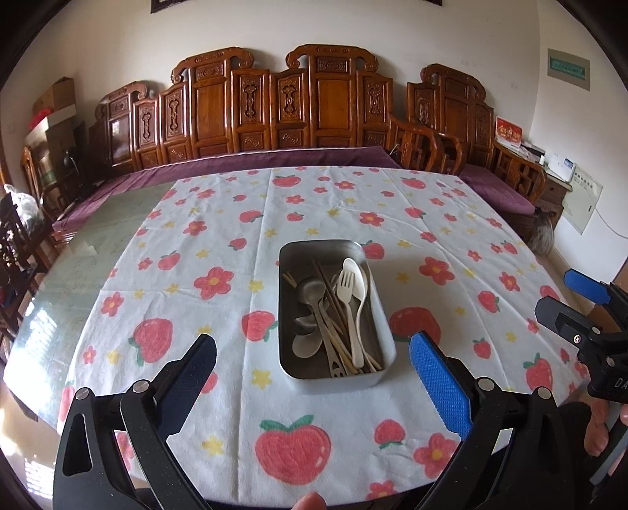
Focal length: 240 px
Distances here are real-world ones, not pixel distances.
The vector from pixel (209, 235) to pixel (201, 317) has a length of 8.0 inches.
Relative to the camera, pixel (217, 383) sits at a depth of 9.9 inches.
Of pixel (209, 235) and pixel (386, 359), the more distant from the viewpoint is pixel (209, 235).
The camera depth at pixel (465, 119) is 44.3 inches.
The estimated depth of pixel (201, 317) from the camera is 12.5 inches.
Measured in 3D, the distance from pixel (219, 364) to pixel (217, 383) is 1.0 inches.
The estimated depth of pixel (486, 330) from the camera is 11.7 inches.
